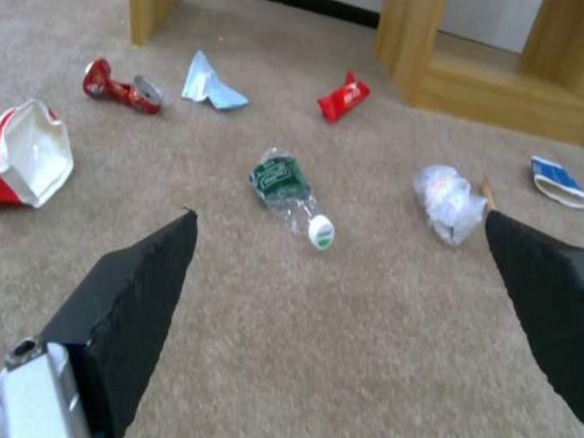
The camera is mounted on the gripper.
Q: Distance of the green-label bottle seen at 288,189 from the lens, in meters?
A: approximately 0.502 meters
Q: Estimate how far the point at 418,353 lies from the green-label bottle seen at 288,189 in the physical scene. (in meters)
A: approximately 0.238 meters
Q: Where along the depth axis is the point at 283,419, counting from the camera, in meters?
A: approximately 0.316 meters
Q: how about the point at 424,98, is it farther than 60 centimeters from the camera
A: yes
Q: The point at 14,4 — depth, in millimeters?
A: approximately 821 millimeters
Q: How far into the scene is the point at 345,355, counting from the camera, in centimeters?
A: approximately 37.2 centimeters
